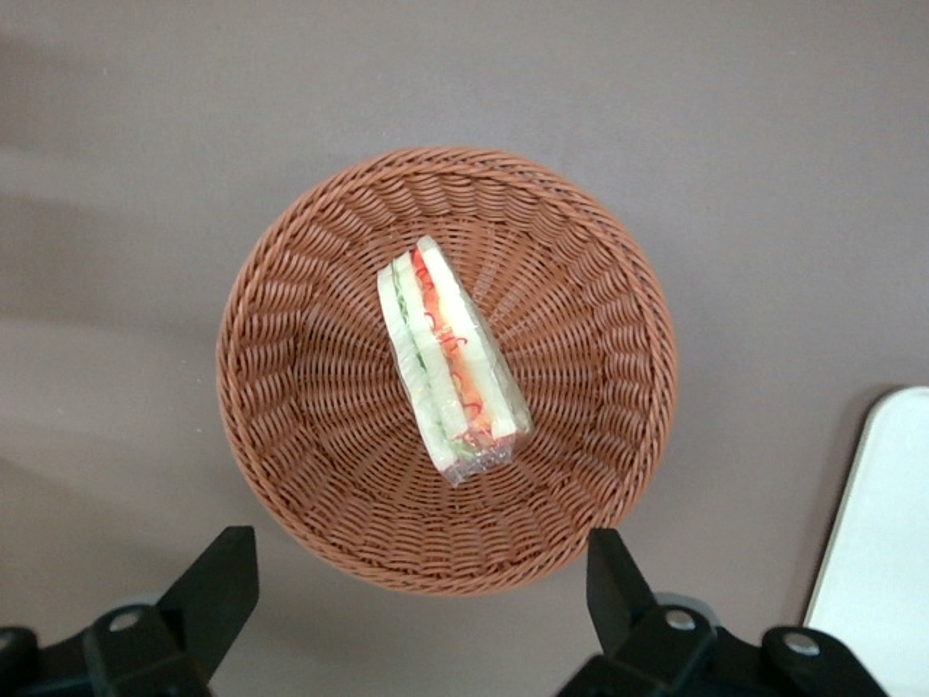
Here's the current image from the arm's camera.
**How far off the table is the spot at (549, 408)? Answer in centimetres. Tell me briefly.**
It's 1.6 centimetres up.

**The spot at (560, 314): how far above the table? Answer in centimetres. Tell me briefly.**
It's 1.7 centimetres up.

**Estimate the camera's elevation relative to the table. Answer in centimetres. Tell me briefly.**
It's 40.4 centimetres up.

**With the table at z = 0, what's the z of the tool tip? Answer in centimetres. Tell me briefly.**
I'd estimate 25.3 centimetres.

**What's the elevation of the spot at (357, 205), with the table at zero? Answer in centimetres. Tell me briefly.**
Its height is 4.4 centimetres.

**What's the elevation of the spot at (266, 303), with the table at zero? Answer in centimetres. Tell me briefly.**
Its height is 4.3 centimetres.

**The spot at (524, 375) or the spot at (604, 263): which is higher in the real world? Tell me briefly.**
It's the spot at (604, 263).

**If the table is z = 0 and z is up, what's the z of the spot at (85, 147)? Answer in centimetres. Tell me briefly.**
It's 0.0 centimetres up.

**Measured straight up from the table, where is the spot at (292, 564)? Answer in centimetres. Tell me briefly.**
It's 0.0 centimetres up.

